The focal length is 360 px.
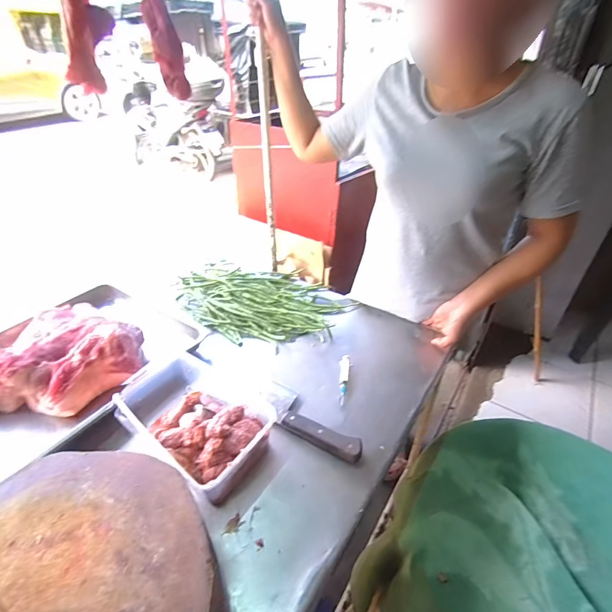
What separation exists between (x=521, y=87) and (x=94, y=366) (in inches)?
34.04

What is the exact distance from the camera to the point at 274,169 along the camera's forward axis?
1.535 meters

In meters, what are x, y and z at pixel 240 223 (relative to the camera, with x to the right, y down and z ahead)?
(-0.359, -0.454, 1.959)

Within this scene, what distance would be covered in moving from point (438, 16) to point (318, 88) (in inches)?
59.35

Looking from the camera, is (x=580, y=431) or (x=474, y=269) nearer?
(x=474, y=269)

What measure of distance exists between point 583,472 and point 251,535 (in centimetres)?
62.7

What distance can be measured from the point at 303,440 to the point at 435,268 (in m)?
0.419

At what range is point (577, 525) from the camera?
62.8cm

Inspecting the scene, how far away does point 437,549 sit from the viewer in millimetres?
570

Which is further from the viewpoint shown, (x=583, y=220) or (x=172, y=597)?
(x=583, y=220)

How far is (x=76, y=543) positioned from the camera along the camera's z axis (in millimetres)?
392

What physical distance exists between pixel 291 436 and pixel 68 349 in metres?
0.453

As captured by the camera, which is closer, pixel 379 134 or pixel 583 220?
pixel 379 134

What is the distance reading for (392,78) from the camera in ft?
2.279

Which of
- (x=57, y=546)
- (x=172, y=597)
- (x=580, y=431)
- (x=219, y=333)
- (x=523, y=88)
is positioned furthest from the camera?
(x=580, y=431)

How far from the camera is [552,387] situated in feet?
5.076

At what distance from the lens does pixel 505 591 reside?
538 millimetres

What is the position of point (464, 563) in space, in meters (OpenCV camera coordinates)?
(0.249, 0.405, 0.560)

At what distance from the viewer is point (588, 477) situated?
2.180 ft

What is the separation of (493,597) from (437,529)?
10.7cm

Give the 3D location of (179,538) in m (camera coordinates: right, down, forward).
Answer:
(-0.140, 0.257, 0.394)

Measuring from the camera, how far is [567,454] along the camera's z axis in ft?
2.304

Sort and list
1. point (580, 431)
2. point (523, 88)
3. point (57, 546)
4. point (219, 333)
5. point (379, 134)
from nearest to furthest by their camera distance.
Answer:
point (57, 546) → point (523, 88) → point (379, 134) → point (219, 333) → point (580, 431)
